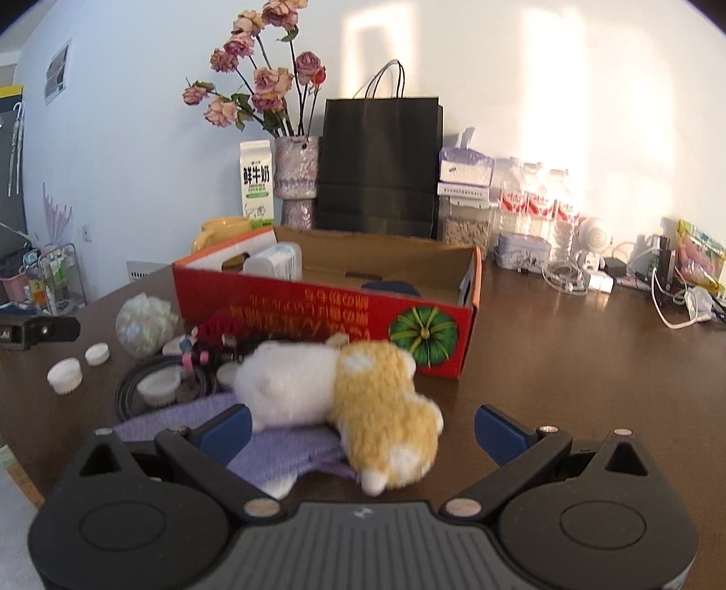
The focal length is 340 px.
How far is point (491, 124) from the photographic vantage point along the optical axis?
668 mm

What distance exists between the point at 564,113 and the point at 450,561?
0.85 m

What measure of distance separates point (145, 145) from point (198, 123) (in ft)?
0.96

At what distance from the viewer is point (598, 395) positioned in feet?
0.87

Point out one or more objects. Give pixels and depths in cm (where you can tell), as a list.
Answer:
- brown table (571, 344): 35.7 cm
- white container (276, 261): 40.5 cm
- black cable (133, 386)
- plush toy (345, 386): 19.9 cm
- purple cloth (281, 448): 18.9 cm
- red box (327, 316): 30.7 cm

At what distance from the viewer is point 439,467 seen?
0.656 feet

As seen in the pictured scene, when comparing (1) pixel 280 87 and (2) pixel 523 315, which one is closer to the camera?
(2) pixel 523 315

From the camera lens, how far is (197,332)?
0.30m

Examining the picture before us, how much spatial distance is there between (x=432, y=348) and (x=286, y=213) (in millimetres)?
611

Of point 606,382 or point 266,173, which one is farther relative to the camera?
point 266,173

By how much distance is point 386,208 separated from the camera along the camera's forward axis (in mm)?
708

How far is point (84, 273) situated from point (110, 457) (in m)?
1.97

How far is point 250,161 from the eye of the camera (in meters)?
0.70

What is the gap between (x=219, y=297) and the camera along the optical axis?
34.1 centimetres

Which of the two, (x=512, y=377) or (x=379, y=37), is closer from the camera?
(x=512, y=377)

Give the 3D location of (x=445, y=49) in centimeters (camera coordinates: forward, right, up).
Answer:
(63.3, 18.8, 57.9)

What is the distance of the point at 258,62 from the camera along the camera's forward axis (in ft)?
2.54

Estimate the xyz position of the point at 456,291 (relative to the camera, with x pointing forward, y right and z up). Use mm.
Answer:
(491, 137, 6)
